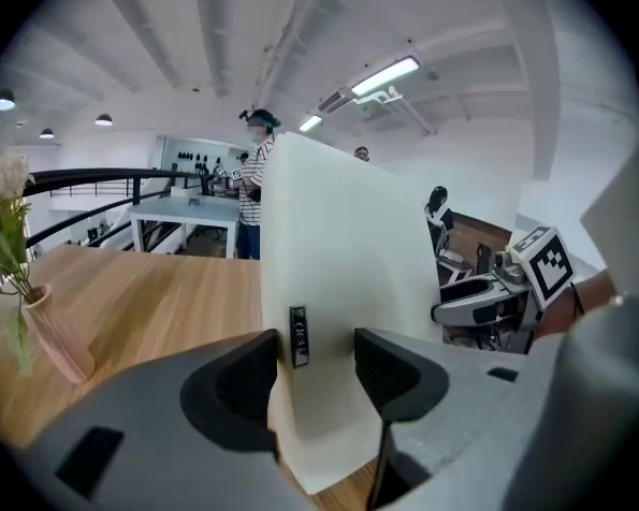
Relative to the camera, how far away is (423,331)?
16.4 cm

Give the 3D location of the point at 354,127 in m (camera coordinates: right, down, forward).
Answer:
(0.996, -3.481, 3.652)

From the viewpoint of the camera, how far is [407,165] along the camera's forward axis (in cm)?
282.7

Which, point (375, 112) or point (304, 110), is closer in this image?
point (375, 112)

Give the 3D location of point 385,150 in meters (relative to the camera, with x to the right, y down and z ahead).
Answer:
(1.562, -2.451, 3.266)

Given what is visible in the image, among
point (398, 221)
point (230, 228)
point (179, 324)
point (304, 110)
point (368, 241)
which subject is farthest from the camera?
point (304, 110)

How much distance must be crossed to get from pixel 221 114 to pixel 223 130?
21.15 inches

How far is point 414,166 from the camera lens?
2.708 meters

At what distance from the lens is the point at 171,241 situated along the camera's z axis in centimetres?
163.4

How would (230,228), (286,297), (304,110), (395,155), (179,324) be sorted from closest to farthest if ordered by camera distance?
(286,297) → (179,324) → (230,228) → (395,155) → (304,110)

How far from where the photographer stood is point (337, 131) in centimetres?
419.4

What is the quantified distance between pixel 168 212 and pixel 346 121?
4.581m

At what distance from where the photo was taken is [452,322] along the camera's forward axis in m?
0.150

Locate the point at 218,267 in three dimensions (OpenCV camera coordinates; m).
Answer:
(-0.298, 0.038, 0.428)

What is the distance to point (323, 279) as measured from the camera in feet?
0.347

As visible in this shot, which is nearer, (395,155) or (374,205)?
(374,205)

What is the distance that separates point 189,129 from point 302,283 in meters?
6.444

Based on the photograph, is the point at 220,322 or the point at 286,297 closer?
the point at 286,297

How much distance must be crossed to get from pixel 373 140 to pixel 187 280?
4.733 metres

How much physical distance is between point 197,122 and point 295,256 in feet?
21.029

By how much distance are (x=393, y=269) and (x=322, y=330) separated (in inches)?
3.24

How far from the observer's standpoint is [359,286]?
0.118 meters

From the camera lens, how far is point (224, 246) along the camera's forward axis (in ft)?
7.456
